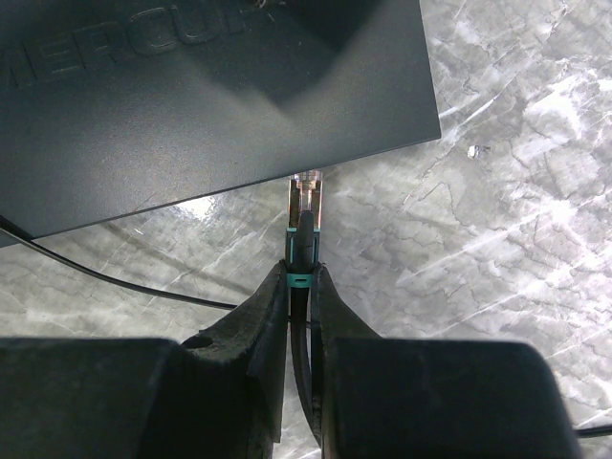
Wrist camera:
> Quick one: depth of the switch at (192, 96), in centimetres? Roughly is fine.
The switch at (192, 96) appears at a camera distance of 11 centimetres.
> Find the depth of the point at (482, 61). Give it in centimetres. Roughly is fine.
Measured from the camera, the point at (482, 61) is 14 centimetres away.
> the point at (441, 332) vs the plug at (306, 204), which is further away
Out of the point at (441, 332) and the plug at (306, 204), the one further from the camera is the point at (441, 332).
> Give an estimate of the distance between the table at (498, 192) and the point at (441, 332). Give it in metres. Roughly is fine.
The distance from the table at (498, 192) to the point at (441, 332) is 0.06 metres.
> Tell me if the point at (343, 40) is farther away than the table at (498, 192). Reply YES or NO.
NO
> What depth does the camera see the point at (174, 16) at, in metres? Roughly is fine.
Measured from the camera, the point at (174, 16) is 0.11 metres away.
